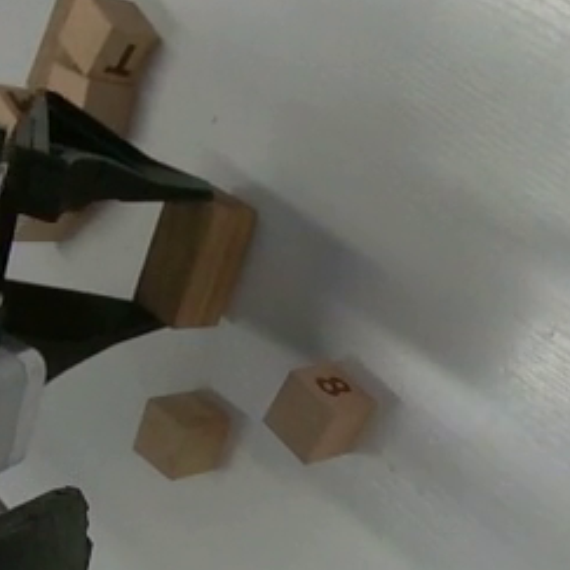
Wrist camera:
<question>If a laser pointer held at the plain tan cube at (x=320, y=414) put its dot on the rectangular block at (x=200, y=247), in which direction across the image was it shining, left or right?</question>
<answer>left</answer>
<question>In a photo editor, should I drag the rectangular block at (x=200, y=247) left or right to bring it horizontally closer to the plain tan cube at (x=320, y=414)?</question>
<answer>right</answer>
